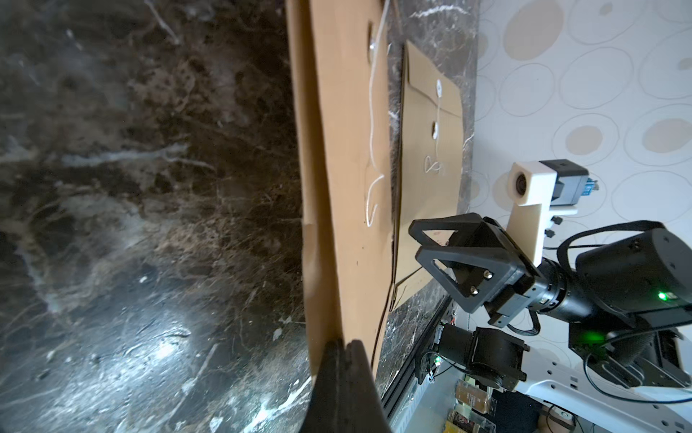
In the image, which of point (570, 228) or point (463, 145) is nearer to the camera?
point (463, 145)

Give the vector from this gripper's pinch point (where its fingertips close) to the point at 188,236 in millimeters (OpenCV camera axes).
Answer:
(-89, -40, 44)

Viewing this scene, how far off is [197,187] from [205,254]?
38mm

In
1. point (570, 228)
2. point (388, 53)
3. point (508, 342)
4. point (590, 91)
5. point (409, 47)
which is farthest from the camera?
point (570, 228)

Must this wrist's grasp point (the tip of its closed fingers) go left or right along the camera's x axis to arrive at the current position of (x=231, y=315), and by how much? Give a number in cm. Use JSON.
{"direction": "left", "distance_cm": 7.6}

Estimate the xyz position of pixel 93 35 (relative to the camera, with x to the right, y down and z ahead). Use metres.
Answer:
(-0.107, -0.073, 0.103)

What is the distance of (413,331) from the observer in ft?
1.412

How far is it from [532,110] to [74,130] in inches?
29.64

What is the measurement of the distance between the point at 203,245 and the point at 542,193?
0.261 metres

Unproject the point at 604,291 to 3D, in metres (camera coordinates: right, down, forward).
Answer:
(0.238, 0.063, 0.219)

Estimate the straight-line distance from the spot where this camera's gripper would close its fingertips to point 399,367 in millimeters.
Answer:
370

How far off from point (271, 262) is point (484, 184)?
2.198 ft

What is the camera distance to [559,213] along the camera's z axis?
0.685ft

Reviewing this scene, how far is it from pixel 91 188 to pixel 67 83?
41 millimetres

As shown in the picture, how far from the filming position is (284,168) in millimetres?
184

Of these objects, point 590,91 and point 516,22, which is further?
point 516,22

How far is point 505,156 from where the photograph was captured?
2.042 feet

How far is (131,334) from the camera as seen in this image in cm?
12.4

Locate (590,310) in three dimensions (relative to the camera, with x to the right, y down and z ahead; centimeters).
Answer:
(24.4, 8.6, 23.7)

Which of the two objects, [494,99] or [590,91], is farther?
[494,99]

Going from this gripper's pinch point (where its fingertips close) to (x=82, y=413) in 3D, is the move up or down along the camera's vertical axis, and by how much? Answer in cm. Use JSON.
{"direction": "down", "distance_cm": 3.6}

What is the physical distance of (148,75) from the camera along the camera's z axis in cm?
11.8

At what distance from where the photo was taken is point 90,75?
0.340 feet

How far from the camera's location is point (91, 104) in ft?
0.343

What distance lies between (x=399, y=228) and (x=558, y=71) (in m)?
0.537

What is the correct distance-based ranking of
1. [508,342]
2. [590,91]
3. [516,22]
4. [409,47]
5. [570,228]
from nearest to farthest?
[409,47]
[508,342]
[590,91]
[516,22]
[570,228]

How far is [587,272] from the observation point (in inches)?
9.21
